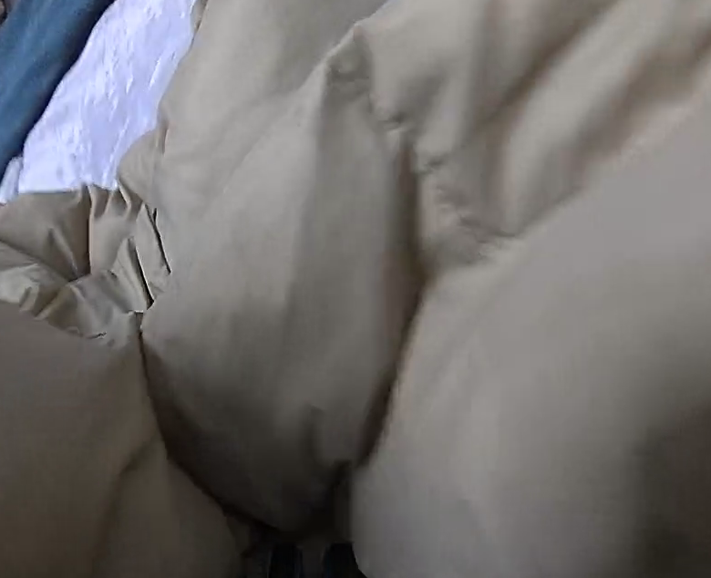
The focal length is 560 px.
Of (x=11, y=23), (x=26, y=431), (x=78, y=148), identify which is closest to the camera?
(x=26, y=431)

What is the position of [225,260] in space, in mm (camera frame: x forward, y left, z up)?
(100, 23, 6)

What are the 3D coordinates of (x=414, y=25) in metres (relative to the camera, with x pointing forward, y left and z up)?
(0.091, -0.011, 0.048)

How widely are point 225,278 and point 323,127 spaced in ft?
0.106

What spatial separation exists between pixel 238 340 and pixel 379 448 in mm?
32

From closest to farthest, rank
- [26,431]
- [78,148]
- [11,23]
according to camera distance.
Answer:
1. [26,431]
2. [78,148]
3. [11,23]

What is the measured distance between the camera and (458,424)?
84mm

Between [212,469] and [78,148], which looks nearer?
[212,469]

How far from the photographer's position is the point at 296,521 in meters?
0.106

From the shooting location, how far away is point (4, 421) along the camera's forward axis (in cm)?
6.4

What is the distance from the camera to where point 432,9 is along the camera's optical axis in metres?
0.091

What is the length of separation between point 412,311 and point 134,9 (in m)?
0.369

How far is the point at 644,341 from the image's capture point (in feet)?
0.224

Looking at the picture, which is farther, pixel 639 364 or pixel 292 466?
pixel 292 466

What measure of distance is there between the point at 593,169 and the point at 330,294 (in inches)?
1.91

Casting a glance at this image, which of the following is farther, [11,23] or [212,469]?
[11,23]

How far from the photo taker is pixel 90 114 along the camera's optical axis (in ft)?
1.159

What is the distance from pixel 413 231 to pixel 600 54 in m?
0.046

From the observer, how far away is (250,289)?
96 millimetres

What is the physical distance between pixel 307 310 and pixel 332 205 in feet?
0.059

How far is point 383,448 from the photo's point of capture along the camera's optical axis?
97 mm

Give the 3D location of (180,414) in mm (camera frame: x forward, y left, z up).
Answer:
(101, 34, -23)

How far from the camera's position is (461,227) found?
0.093m
